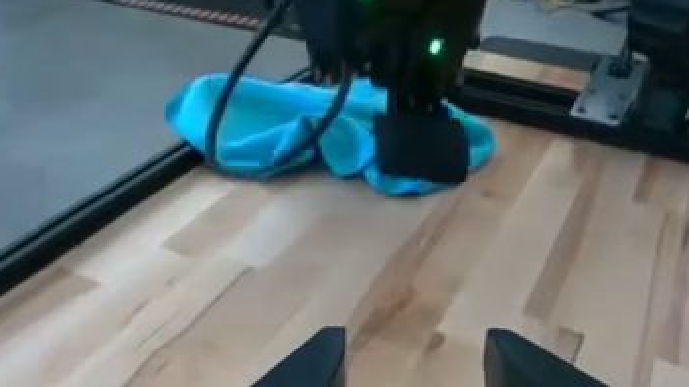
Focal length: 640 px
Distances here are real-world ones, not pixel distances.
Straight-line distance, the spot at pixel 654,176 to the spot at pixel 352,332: 13.3 inches.
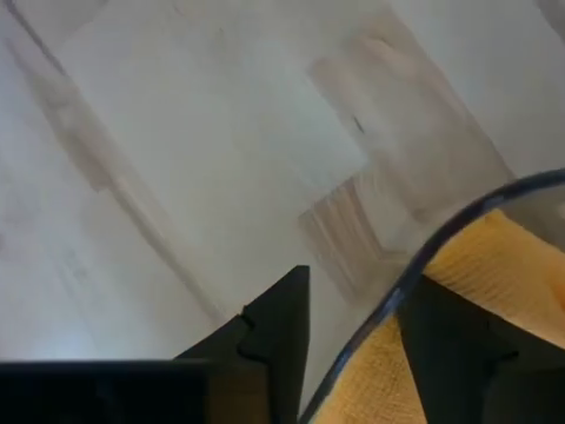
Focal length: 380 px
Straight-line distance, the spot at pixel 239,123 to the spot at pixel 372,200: 2.6 inches.
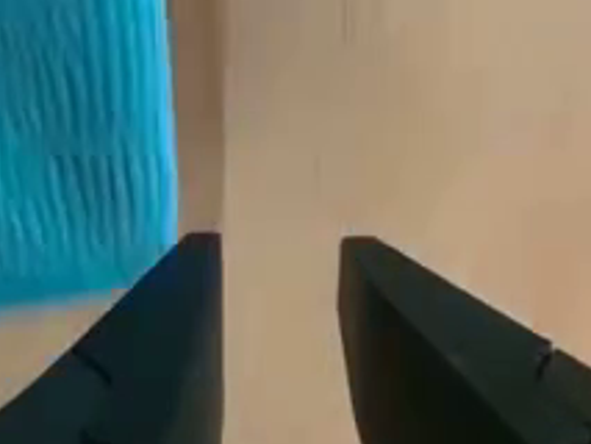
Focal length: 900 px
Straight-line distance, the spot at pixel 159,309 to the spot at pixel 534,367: 1.3 inches.
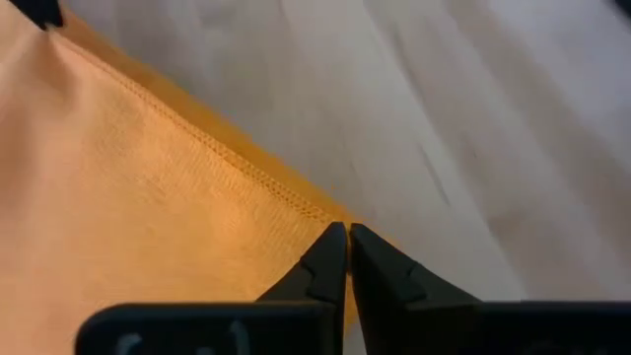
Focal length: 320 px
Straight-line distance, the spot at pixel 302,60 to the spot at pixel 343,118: 1.6 inches.
